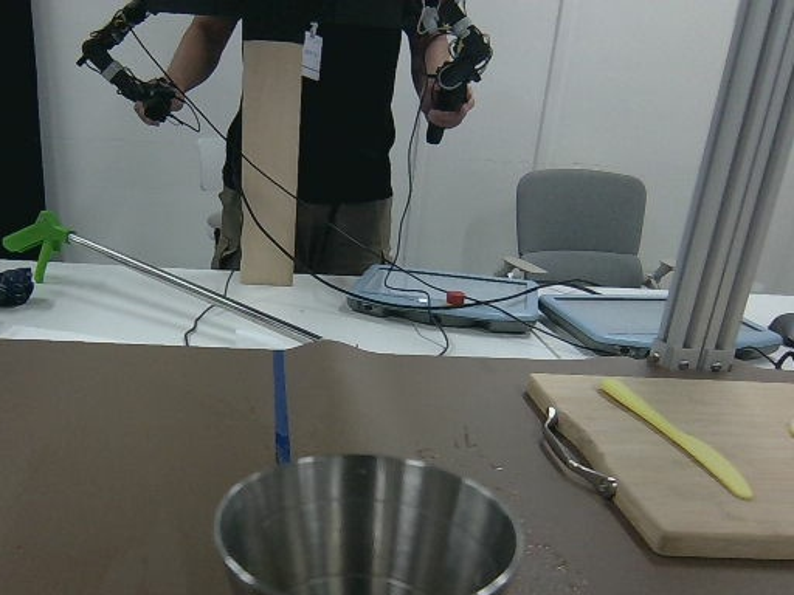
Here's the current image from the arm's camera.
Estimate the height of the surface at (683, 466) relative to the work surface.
0.6 inches
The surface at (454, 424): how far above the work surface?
0.0 inches
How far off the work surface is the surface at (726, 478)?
0.7 inches
